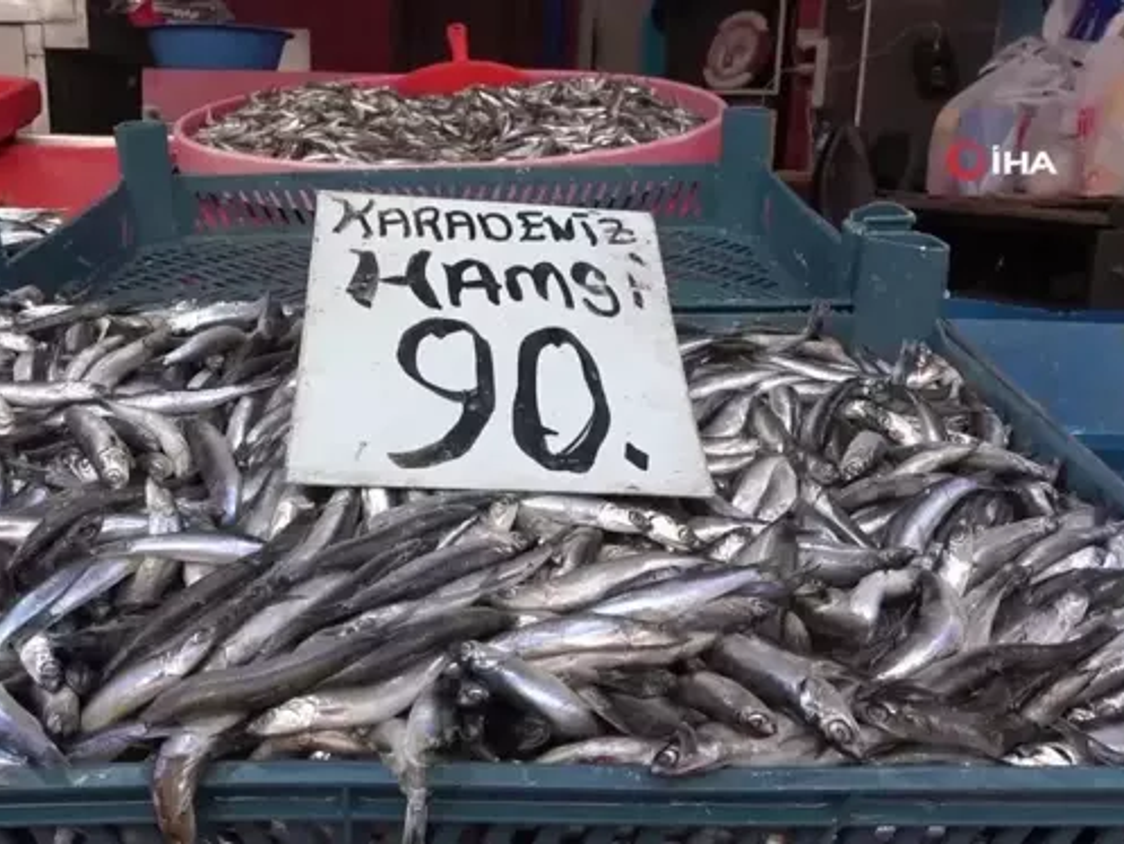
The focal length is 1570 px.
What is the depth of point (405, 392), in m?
0.510
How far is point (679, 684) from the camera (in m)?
0.430
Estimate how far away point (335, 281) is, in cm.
55.5
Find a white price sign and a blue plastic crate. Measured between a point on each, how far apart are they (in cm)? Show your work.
White price sign: pixel (491, 351), depth ≈ 53.0 cm
Blue plastic crate: pixel (270, 236), depth ≈ 79.2 cm
Difference across the image ≈ 13.0 cm
Depth difference = 79.2 − 53.0 = 26.2 cm
Distance = √(difference across the image² + depth difference²) = √(13.0² + 26.2²) = 29.2 cm
